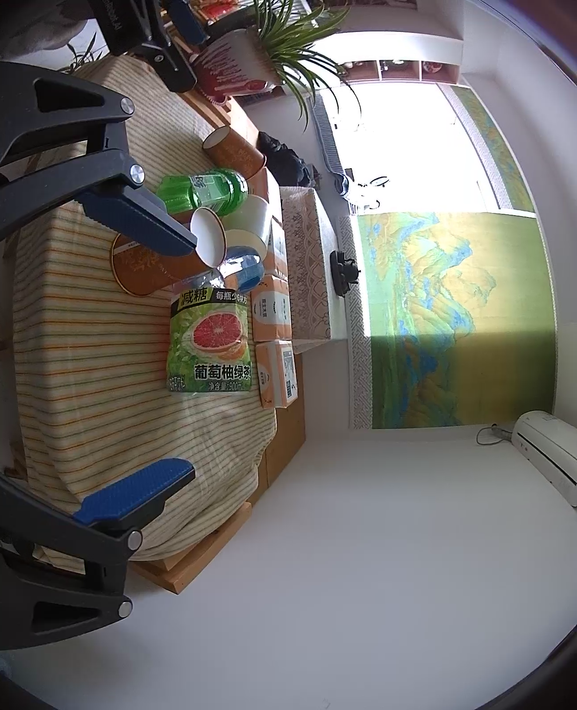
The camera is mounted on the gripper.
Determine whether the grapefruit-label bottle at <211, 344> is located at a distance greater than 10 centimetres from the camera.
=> yes
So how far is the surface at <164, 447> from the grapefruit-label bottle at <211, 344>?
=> roughly 11.7 centimetres
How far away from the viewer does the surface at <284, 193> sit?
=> roughly 113.2 centimetres
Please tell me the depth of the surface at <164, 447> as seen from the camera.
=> roughly 25.3 centimetres
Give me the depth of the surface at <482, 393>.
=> roughly 143.1 centimetres
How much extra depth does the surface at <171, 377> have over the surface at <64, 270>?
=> roughly 8.1 centimetres
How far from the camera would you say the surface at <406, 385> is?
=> roughly 164.9 centimetres
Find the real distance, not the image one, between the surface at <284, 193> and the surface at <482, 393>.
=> roughly 173.6 centimetres
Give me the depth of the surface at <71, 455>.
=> roughly 16.2 centimetres
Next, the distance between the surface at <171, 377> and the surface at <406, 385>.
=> roughly 173.3 centimetres
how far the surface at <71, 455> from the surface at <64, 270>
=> roughly 14.4 centimetres
